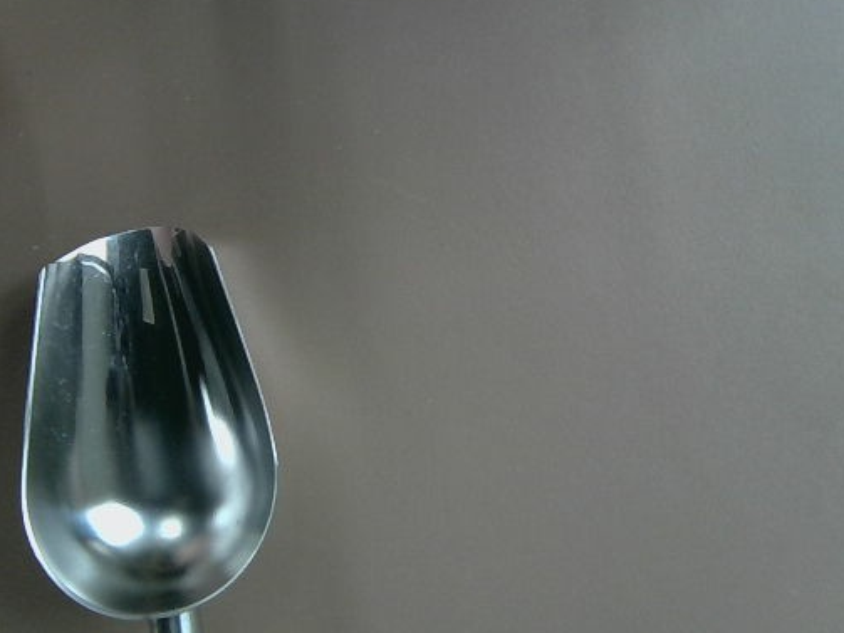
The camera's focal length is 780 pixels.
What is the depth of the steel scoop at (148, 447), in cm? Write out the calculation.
True size ≈ 15.0 cm
Endpoints: (148, 229), (148, 618)
Apparent size = 618 - 229 = 389 px
Depth = focal length × true size / apparent size = 780 × 15.0 / 389 = 30.1 cm
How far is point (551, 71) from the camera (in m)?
0.322
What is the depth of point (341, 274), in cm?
32.7
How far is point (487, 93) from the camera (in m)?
0.323
